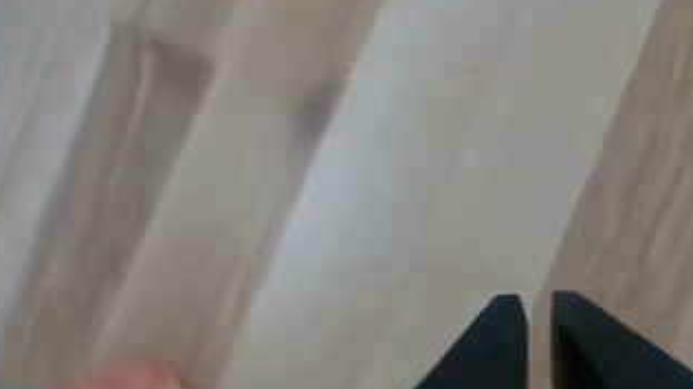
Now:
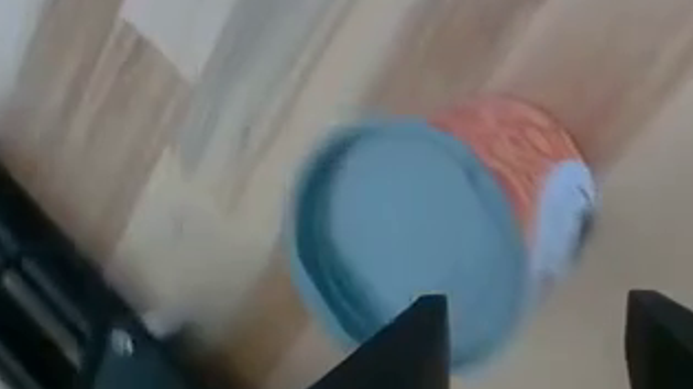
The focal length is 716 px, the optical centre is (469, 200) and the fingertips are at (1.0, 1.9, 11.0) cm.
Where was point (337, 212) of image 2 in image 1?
out of view
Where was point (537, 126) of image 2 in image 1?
[139, 373]
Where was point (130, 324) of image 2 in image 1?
out of view
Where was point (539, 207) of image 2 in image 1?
out of view
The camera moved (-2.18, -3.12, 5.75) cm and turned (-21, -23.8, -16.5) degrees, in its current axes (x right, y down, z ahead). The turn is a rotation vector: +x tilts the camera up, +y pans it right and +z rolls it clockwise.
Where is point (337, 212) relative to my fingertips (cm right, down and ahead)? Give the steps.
Same point in image 1: out of view, so can't triangulate
Depth by eye ≈ 17.1 cm
Right of the camera = (x - centre x) · depth / focal length = (337 - 469) · 17.1 / 716 = -3.2 cm
Down from the camera = (y - centre y) · depth / focal length = (212 - 200) · 17.1 / 716 = 0.3 cm
Offset = (right, down, depth) - fingertips = (-3.2, 0.3, 17.1) - (1.0, 1.9, 11.0) = (-4.2, -1.6, 6.1) cm
Is that point where the fingertips would close? no
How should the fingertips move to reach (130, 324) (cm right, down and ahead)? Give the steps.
Same point in image 1: out of view, so can't triangulate
Depth by eye ≈ 27.1 cm
Right of the camera = (x - centre x) · depth / focal length = (130 - 469) · 27.1 / 716 = -12.8 cm
Down from the camera = (y - centre y) · depth / focal length = (324 - 200) · 27.1 / 716 = 4.7 cm
Offset = (right, down, depth) - fingertips = (-12.8, 4.7, 27.1) - (1.0, 1.9, 11.0) = (-13.8, 2.8, 16.1) cm
Is that point where the fingertips would close? no
